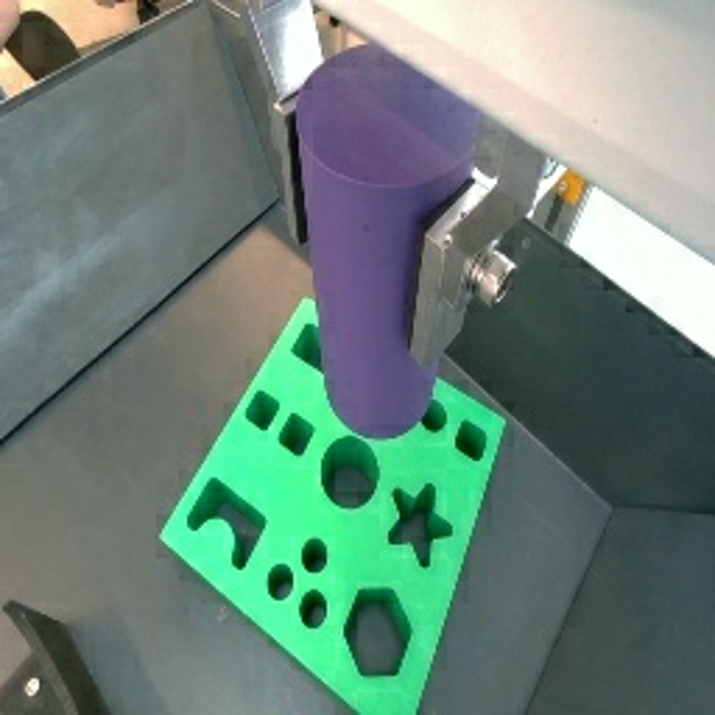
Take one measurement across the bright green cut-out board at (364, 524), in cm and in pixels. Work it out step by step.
True size ≈ 23.0 cm
Edges: (219, 436), (457, 581)
Size in the image = √((457 - 219)² + (581 - 436)²) = 279 px
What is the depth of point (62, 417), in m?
0.464
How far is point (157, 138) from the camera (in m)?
0.526
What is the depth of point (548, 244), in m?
0.381
